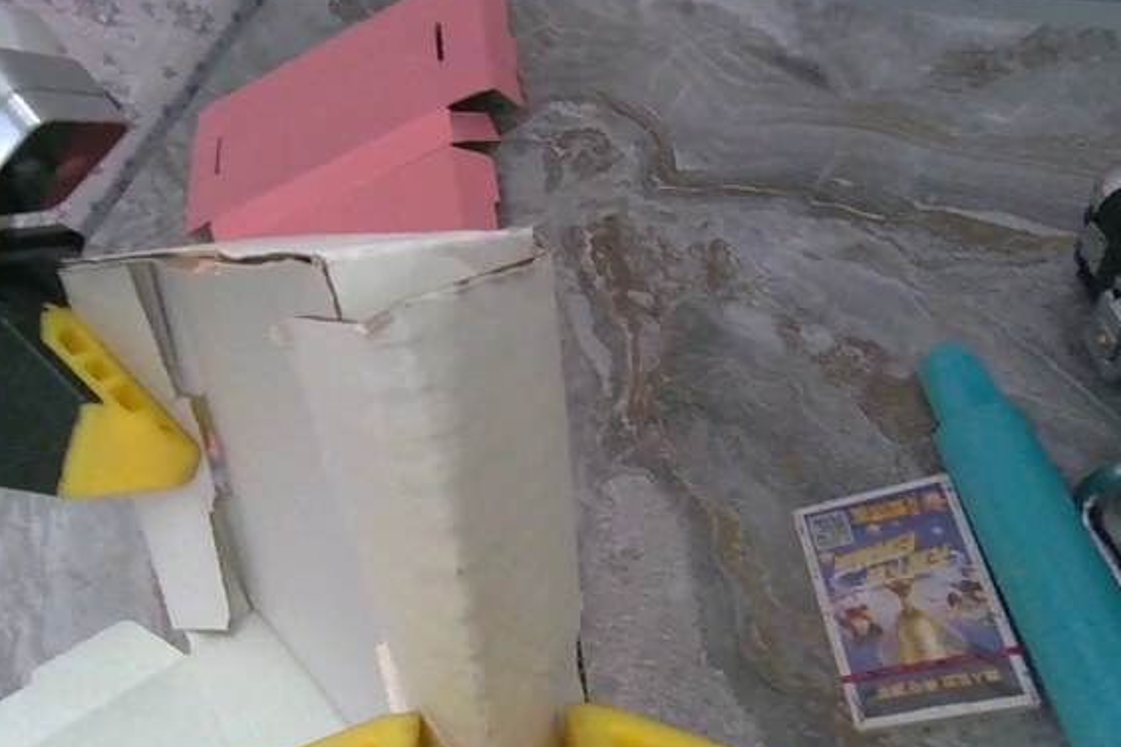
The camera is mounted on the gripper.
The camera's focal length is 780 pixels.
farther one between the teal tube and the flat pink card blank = The flat pink card blank.
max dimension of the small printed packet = 8.7 centimetres.
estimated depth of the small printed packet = 29.1 centimetres.
